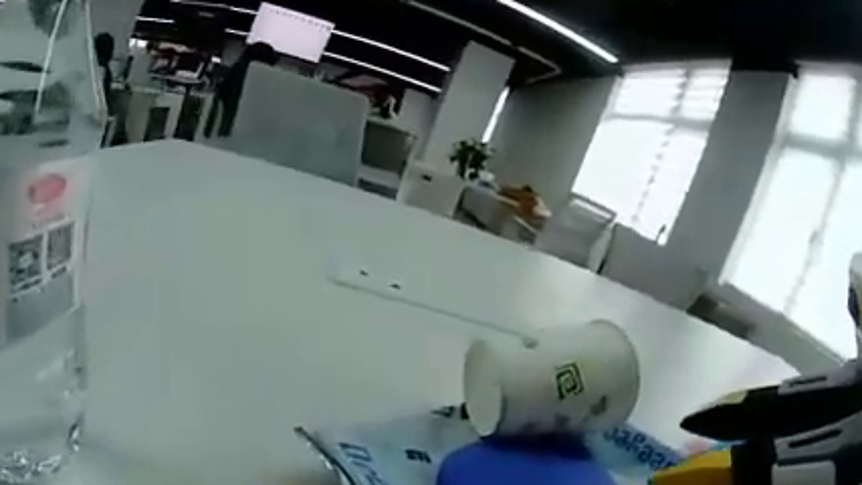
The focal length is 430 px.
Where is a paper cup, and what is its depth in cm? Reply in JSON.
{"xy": [570, 378], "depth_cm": 21.3}
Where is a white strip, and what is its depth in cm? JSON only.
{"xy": [584, 41], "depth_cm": 362.5}
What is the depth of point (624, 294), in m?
0.970
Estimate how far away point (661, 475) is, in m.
0.179
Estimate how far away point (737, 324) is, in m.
2.033
